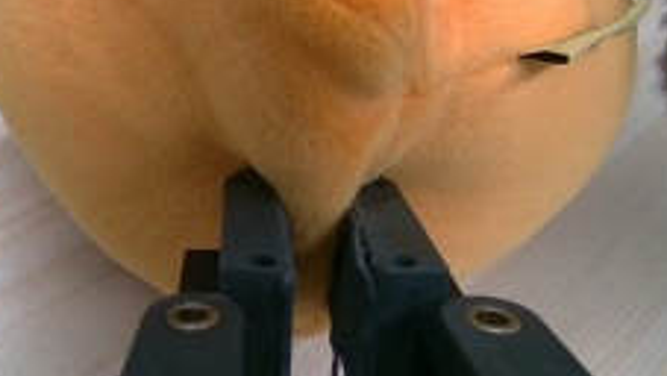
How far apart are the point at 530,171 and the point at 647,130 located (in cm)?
18.4

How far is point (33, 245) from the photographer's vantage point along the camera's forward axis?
0.15 m

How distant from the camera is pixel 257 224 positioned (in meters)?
0.09

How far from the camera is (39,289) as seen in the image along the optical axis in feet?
0.47

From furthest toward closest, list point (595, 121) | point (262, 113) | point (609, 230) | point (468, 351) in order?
point (609, 230) > point (595, 121) > point (262, 113) > point (468, 351)

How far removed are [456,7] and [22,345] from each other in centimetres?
11.5

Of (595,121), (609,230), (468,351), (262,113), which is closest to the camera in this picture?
(468,351)

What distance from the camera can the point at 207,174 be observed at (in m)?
0.10

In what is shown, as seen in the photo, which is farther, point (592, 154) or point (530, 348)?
point (592, 154)

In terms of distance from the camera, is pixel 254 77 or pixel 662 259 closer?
pixel 254 77

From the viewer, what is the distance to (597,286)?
8.51 inches

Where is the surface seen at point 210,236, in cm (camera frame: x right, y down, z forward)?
(-2.1, 0.8, 10.8)

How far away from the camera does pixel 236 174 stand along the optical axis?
9.9 cm

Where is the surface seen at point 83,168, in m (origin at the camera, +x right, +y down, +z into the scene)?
(-0.043, -0.003, 0.105)

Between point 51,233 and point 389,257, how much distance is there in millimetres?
105

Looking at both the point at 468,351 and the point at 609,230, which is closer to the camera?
the point at 468,351

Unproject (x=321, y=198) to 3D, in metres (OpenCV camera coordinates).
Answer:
(-0.002, 0.001, 0.093)

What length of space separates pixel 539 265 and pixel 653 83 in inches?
5.17

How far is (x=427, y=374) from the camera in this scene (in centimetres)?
7.9

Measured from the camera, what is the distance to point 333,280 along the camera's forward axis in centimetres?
9.7

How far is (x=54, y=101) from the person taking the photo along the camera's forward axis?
0.319ft

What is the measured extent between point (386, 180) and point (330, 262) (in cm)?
1.6

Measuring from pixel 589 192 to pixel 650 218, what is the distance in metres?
0.03
